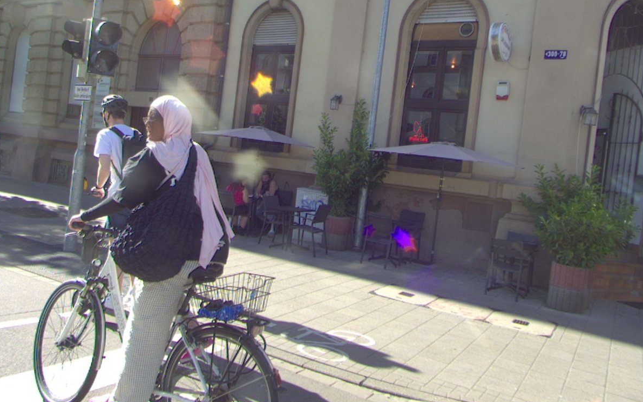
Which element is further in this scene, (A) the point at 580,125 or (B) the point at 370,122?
(B) the point at 370,122

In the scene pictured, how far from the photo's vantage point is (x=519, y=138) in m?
9.41

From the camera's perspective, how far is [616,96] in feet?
34.3

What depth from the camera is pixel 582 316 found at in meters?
7.33

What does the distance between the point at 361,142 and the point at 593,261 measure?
15.7 feet

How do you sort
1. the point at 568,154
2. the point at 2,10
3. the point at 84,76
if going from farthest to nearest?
the point at 2,10 > the point at 84,76 > the point at 568,154

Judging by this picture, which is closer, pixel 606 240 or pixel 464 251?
pixel 606 240

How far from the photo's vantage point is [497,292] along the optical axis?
323 inches

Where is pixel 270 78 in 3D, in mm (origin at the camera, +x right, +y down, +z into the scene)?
(-1357, -3107, 13901)

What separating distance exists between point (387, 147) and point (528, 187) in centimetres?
280

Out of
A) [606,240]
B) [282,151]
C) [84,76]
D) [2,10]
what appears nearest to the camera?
[606,240]

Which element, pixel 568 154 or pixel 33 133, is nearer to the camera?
pixel 568 154

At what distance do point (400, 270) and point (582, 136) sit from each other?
3746 mm

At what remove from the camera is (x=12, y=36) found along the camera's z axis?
1797 cm

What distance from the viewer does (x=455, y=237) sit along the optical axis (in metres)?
9.99

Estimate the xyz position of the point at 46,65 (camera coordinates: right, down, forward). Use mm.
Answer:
(-8702, -4105, 16476)

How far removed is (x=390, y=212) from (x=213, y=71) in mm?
5738

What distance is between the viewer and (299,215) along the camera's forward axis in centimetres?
1095

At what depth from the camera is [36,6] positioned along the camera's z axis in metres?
16.9

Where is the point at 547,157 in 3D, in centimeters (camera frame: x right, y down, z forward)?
(383, -71, 908)

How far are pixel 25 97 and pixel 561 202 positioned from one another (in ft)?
53.9

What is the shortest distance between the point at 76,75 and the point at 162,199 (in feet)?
51.9

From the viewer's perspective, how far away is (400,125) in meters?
10.7
